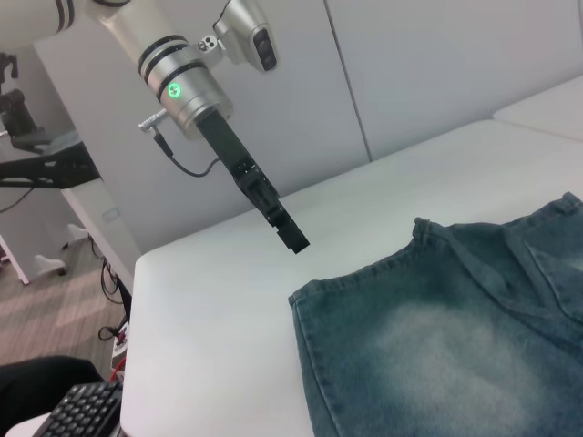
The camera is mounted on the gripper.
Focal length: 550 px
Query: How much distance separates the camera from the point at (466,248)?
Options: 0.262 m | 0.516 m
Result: 0.516 m
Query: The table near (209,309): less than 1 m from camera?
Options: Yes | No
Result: Yes
